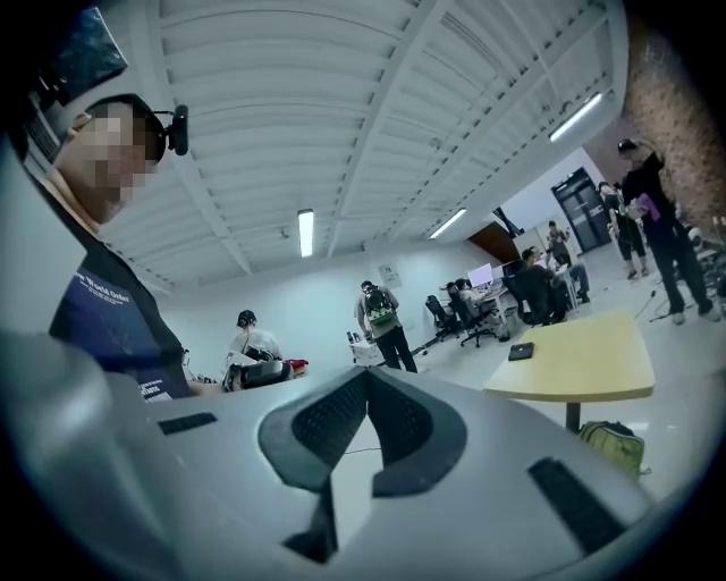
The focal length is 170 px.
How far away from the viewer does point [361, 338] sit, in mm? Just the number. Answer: 3481
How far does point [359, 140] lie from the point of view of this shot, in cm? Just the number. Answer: 150.9
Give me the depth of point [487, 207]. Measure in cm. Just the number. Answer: 359.1
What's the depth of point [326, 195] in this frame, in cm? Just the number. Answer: 229.3
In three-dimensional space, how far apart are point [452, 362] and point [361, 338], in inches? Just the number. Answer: 70.9
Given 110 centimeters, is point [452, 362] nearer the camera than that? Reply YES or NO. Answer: NO
